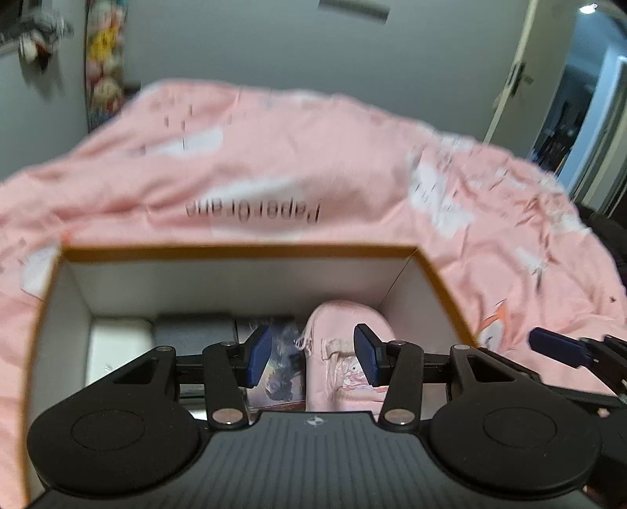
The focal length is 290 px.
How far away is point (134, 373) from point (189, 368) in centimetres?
2.1

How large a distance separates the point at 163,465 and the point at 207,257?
16.7 cm

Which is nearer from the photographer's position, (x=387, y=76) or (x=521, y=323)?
(x=521, y=323)

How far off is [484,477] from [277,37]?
1838 mm

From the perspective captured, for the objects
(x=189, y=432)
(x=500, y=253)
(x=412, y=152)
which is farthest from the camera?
(x=412, y=152)

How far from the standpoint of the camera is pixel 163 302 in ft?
0.70

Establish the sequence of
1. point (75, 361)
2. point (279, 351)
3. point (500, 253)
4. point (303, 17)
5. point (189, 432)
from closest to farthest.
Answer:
1. point (189, 432)
2. point (75, 361)
3. point (279, 351)
4. point (500, 253)
5. point (303, 17)

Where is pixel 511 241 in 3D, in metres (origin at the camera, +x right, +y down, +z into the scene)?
(0.350, -0.037, 0.435)

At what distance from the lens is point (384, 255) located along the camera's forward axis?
0.813 feet

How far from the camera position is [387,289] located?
11.45 inches

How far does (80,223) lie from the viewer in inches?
10.18

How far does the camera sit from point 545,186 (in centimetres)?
78.2

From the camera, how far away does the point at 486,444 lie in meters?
0.04

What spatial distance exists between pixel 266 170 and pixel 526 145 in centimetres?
221.9

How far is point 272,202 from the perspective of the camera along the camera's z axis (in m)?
0.36

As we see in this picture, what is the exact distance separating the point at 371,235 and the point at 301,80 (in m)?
1.53

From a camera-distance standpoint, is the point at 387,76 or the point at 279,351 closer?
the point at 279,351

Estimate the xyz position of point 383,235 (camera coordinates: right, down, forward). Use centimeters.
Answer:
(8.9, -3.4, 37.2)

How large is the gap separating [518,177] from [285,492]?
1091mm

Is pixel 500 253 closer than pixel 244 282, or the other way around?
pixel 244 282

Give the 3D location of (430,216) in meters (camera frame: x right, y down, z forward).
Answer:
(0.192, -0.075, 0.457)

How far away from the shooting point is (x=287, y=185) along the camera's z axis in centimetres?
36.3

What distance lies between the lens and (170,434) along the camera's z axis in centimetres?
4.8
